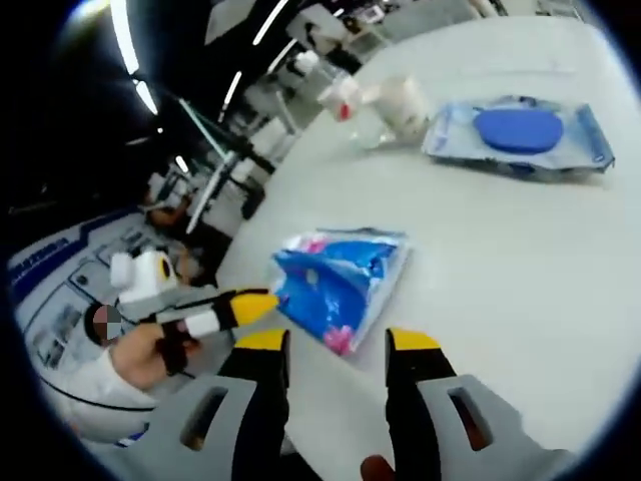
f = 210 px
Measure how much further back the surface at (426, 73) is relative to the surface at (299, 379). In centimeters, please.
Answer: 13.4 cm.
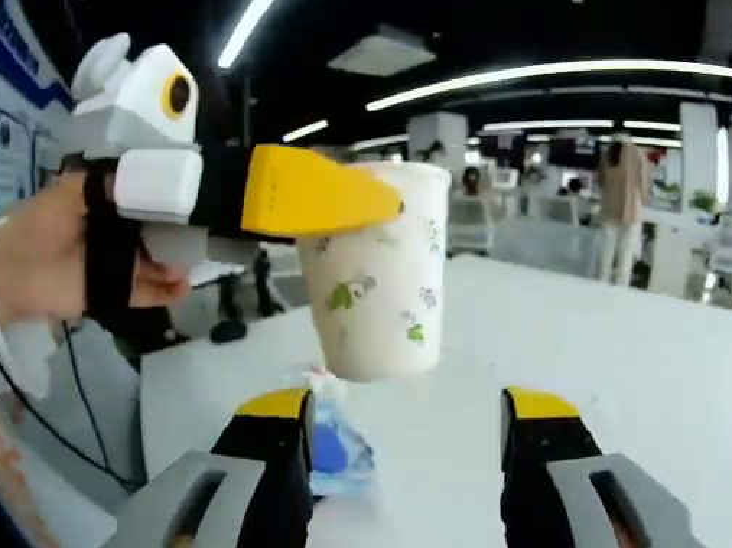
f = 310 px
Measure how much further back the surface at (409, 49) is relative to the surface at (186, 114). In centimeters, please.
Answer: 251.3 cm.
